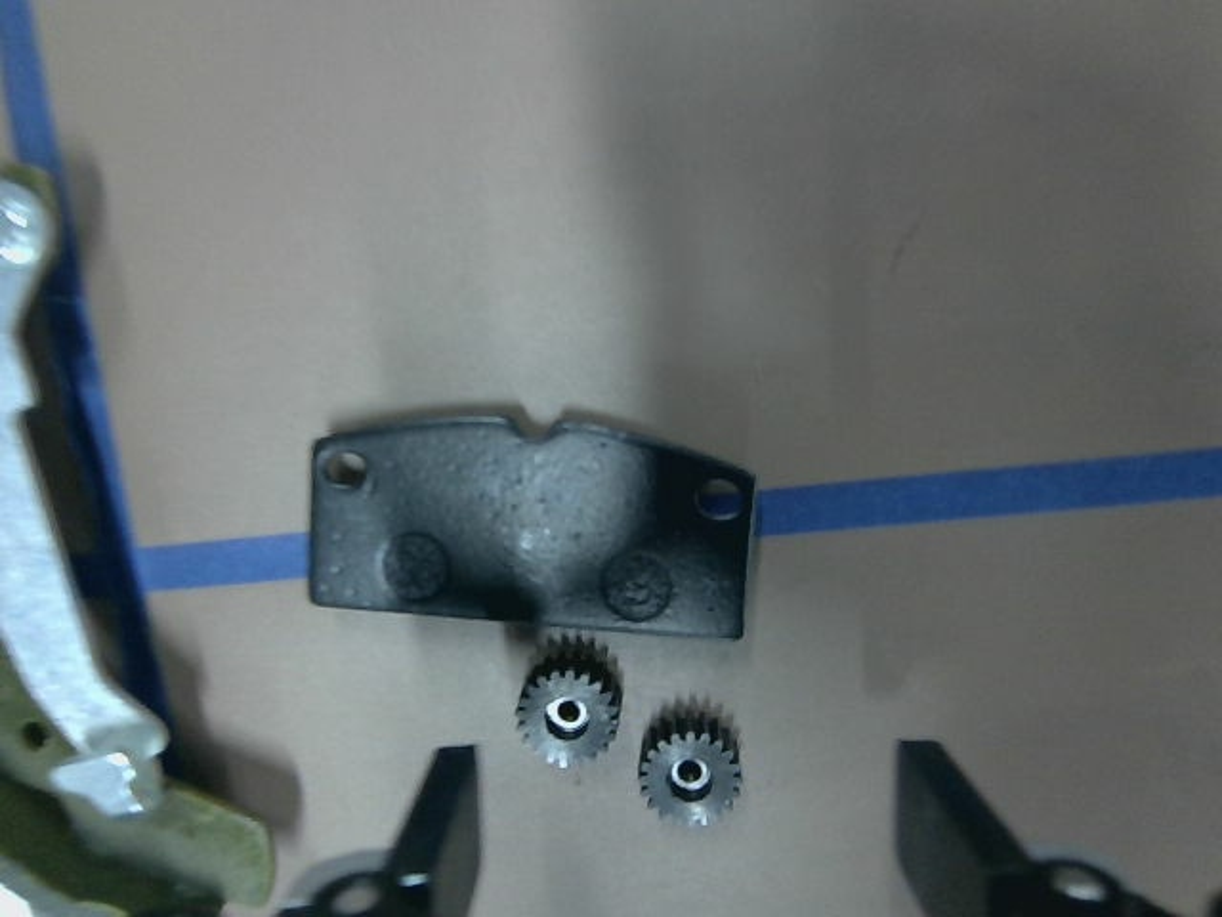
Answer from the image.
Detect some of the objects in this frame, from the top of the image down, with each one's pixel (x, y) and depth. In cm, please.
1. small metal gear: [569, 705]; 19.4 cm
2. small metal gear: [690, 770]; 19.4 cm

